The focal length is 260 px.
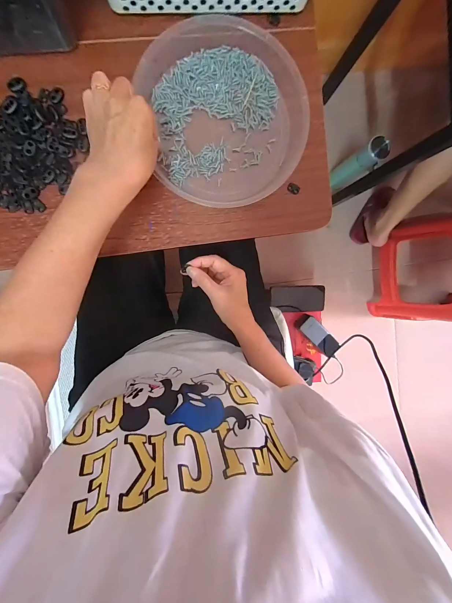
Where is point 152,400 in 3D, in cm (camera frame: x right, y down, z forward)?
(-7.8, 10.5, 27.9)

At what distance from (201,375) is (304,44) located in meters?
0.50

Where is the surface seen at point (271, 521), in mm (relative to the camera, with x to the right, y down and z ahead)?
(31, 148, 176)

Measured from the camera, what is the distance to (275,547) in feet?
0.53

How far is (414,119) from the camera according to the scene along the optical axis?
85.2cm

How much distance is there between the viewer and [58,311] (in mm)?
269

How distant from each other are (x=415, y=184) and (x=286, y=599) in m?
0.87

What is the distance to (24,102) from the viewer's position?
0.35 m

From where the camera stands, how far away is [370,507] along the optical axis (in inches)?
7.94

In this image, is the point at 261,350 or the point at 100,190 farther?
the point at 261,350

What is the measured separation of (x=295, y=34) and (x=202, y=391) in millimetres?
524

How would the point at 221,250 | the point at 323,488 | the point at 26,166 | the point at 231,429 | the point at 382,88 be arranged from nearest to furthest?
the point at 323,488
the point at 231,429
the point at 26,166
the point at 221,250
the point at 382,88

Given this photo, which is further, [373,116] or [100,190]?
[373,116]

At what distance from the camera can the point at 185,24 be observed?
34.4 centimetres

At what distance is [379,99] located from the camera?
93.0cm

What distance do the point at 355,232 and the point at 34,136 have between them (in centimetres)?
94.4

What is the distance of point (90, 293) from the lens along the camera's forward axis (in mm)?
414

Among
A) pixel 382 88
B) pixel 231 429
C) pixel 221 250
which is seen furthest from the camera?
pixel 382 88

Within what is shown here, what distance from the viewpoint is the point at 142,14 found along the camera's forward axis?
35.2 cm

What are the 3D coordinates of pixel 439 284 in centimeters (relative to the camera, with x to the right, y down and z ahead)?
(86.2, -7.0, 105.4)

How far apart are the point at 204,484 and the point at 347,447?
0.454 ft

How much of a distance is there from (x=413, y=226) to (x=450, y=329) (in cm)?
114.2

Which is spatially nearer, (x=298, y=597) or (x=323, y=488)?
(x=298, y=597)
